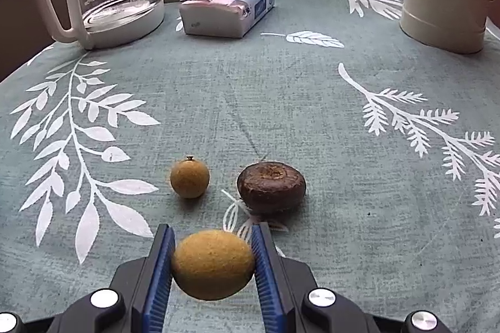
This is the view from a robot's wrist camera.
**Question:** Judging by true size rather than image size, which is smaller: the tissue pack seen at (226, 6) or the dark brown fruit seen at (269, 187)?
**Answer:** the dark brown fruit

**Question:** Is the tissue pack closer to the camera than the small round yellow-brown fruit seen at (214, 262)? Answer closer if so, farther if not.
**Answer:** farther

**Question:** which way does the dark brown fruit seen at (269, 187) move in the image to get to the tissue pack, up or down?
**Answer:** up

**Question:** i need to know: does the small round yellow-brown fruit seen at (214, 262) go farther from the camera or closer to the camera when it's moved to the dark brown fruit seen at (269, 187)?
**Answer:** farther

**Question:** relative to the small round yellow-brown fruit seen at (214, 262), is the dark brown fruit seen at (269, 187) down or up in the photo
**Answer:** up

